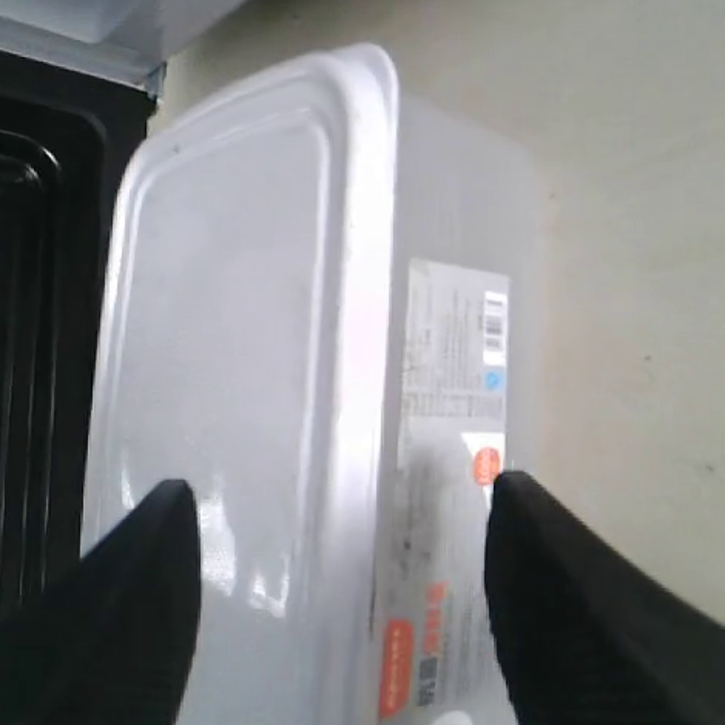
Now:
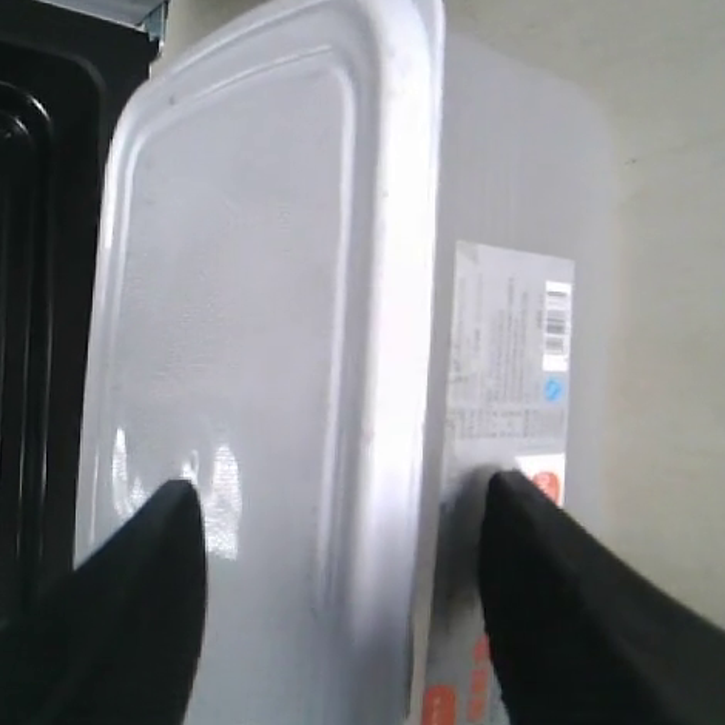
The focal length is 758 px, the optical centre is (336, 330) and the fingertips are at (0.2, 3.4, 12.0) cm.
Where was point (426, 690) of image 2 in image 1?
[387, 623]
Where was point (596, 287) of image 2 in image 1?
[529, 298]
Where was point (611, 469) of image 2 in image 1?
[543, 445]
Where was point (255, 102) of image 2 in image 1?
[246, 150]
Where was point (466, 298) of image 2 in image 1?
[418, 305]
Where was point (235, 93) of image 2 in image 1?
[231, 143]
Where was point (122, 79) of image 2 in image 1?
[123, 132]
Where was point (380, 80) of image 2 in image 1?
[348, 136]
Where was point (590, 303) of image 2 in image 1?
[523, 310]
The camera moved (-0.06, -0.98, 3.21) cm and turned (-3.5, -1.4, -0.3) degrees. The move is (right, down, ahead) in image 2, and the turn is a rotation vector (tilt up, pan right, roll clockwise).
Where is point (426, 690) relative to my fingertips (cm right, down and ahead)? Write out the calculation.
Match in image 1: (387, 623)
Lens distortion: small
With the camera's turn undone = (387, 623) rotated by (3.5, 1.4, 0.3) degrees = (403, 572)
Disparity in y = 572 - 690 = -118 px
Pixels from centre = 572 - 330 = 242 px
Depth = (focal length * move down - pixels from centre * move ahead) / disparity = (758 * (-0.98) - 242 * 3.21) / (-118) = (-742.84 - 776.82) / (-118) = -1519.66 / (-118) = 12.9 cm
Right of the camera = (x - centre x) * depth / focal length = (426 - 336) * 12.9 / 758 = 1.5 cm
Down from the camera = (y - centre y) * depth / focal length = (690 - 330) * 12.9 / 758 = 6.1 cm
From the fingertips = (right, down, depth) - fingertips = (1.5, 6.1, 12.9) - (0.2, 3.4, 12.0) = (1.3, 2.7, 0.9) cm
Between the fingers? no
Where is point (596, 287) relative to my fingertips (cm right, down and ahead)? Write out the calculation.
Match in image 1: (529, 298)
Lens distortion: small
With the camera's turn undone = (529, 298) rotated by (3.5, 1.4, 0.3) degrees = (550, 252)
Disparity in x = 550 - 596 = -46 px
Pixels from centre = 550 - 336 = 214 px
Depth = (focal length * move right - pixels from centre * move ahead) / disparity = (758 * (-0.06) - 214 * 3.21) / (-46) = (-45.48 - 686.94) / (-46) = -732.42 / (-46) = 15.9 cm
Right of the camera = (x - centre x) * depth / focal length = (596 - 336) * 15.9 / 758 = 5.5 cm
Down from the camera = (y - centre y) * depth / focal length = (287 - 330) * 15.9 / 758 = -0.9 cm
From the fingertips = (right, down, depth) - fingertips = (5.5, -0.9, 15.9) - (0.2, 3.4, 12.0) = (5.3, -4.3, 3.9) cm
Between the fingers? no
